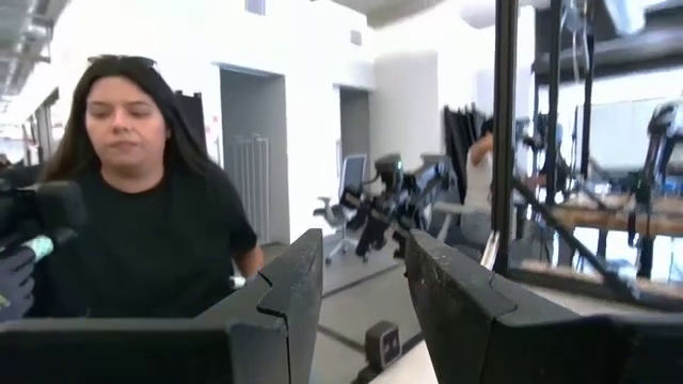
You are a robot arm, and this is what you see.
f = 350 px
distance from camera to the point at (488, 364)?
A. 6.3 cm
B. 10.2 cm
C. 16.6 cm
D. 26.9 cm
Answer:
A
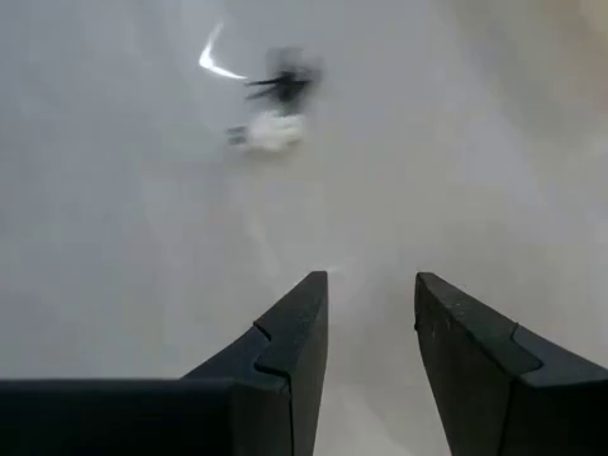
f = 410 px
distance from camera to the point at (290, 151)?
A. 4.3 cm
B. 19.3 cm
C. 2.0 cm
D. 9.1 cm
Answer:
B
